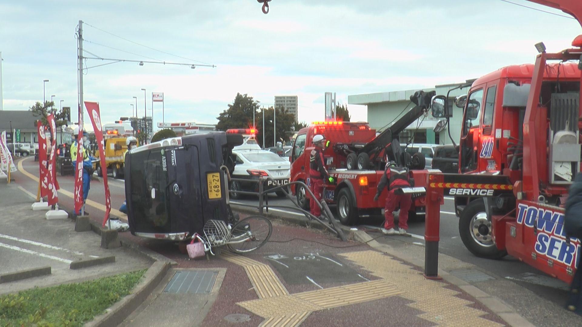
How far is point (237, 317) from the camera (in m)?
5.508
